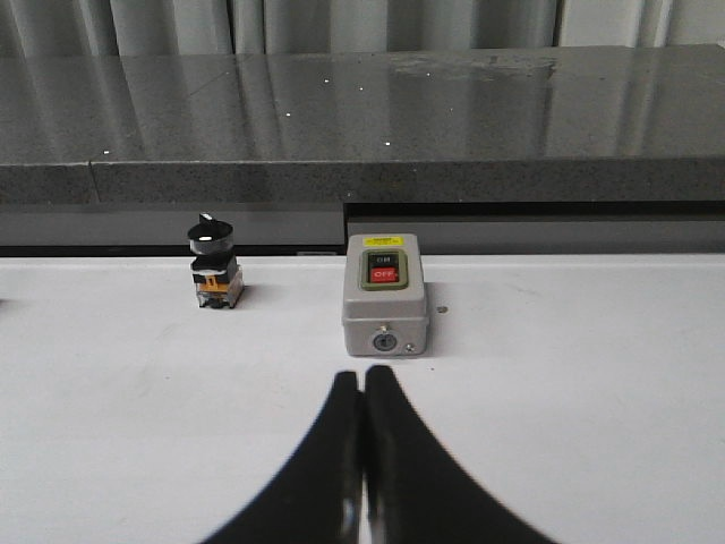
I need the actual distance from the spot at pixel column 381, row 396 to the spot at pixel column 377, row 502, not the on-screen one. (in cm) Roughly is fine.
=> ~2 cm
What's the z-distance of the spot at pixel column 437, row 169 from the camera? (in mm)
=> Close to 478 mm.
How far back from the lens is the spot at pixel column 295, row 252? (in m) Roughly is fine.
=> I'd estimate 0.54 m.
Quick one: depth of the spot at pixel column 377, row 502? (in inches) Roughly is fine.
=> 3 in from the camera.
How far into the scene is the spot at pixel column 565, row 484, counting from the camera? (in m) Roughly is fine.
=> Its depth is about 0.30 m.
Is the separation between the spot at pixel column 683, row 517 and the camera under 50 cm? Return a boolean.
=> True
